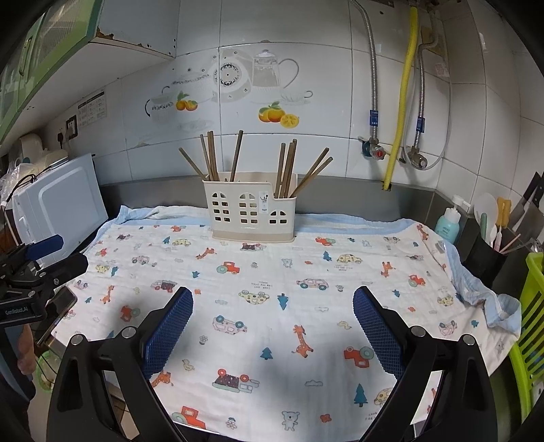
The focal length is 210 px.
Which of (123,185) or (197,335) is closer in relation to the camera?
(197,335)

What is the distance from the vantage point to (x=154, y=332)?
67 millimetres

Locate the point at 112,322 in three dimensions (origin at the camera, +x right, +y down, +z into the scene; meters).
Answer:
(-0.279, 0.159, 0.262)

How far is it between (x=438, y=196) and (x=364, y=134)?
0.965ft

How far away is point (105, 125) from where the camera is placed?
1.516ft

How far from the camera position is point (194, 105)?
448 mm

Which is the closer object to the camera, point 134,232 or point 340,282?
point 340,282

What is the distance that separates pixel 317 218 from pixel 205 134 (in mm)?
375

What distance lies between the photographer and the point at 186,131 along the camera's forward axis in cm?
48.8

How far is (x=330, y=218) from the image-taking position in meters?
0.551

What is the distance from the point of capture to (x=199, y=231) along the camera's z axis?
0.512 metres

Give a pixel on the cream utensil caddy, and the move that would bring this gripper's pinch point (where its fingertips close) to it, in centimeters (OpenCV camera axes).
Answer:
(249, 212), offset (-4.6, -7.6, 30.5)

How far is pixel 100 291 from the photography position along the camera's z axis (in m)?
0.313

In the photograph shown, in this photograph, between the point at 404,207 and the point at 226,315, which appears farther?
the point at 404,207

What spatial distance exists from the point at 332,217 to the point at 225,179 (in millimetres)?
298

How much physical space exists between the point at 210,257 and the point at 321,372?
307 millimetres

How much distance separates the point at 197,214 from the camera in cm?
55.8

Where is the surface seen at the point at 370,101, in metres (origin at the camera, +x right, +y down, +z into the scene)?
(0.251, -0.330, 0.411)
